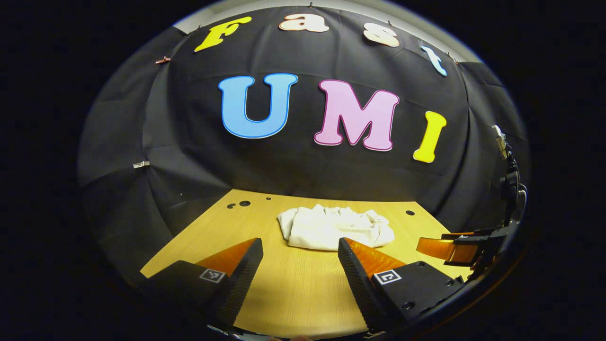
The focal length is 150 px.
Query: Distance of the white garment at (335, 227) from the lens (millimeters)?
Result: about 522 mm
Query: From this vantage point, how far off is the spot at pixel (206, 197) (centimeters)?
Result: about 76.8 cm
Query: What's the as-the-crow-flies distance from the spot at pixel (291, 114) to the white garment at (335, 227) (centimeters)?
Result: about 52.5 cm
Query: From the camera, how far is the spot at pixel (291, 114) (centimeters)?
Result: about 56.2 cm
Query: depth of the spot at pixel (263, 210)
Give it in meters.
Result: about 0.644 m
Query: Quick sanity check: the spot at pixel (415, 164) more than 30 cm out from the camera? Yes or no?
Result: yes
